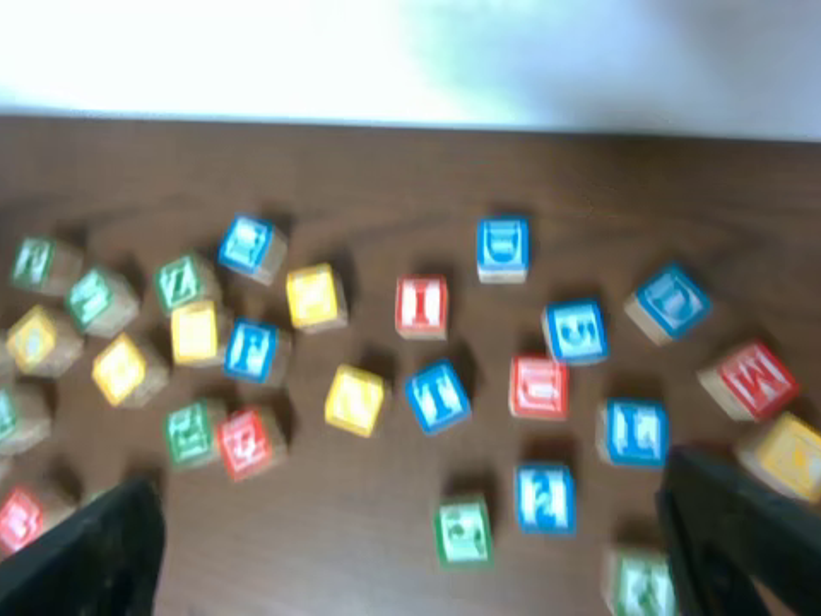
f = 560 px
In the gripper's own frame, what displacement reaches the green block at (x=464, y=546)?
1.5 in right, 7.0 in down, 6.0 in forward

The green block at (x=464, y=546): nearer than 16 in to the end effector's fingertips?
Yes

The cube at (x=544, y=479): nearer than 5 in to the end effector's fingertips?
No

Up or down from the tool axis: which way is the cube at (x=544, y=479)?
Down

